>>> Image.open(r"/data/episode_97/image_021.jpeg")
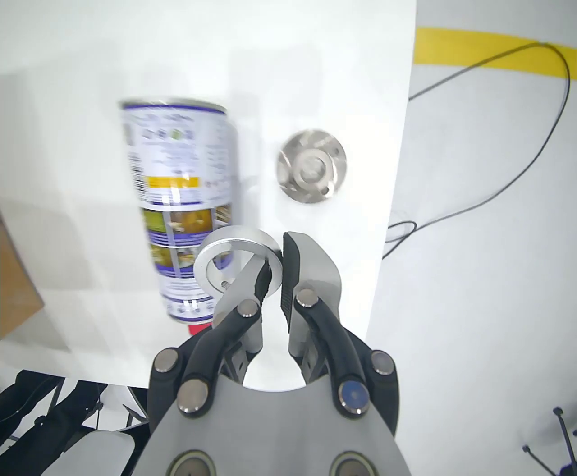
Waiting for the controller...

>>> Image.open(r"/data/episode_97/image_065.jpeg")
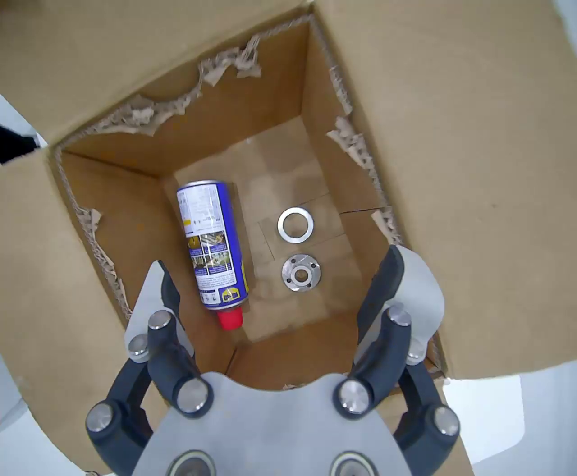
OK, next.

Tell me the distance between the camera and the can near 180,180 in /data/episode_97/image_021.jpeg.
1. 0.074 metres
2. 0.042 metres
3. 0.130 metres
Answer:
3
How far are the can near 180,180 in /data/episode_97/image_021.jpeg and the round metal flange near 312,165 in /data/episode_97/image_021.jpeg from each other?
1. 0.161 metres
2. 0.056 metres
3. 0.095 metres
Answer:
3
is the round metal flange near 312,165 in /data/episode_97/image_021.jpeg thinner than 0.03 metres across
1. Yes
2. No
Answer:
2
